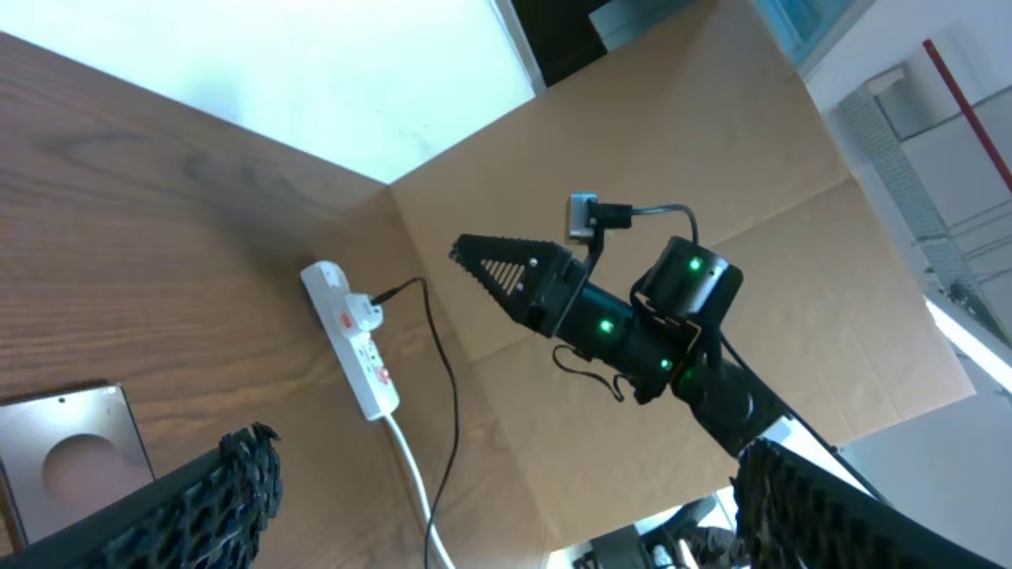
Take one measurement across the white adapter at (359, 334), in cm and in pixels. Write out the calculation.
Actual size ≈ 20.3 cm
Endpoints: (326, 261), (393, 408)
Size in the image = √((393 - 326)² + (408 - 261)²) = 162 px
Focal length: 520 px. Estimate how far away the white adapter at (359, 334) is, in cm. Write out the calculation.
Distance from the camera = focal length × actual size / size in the image = 520 × 20.3 / 162 = 65.2 cm
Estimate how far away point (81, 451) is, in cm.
31.4
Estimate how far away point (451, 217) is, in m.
1.05
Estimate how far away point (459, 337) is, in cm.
105.7
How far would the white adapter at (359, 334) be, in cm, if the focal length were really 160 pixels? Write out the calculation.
Distance from the camera = focal length × actual size / size in the image = 160 × 20.3 / 162 = 20.0 cm
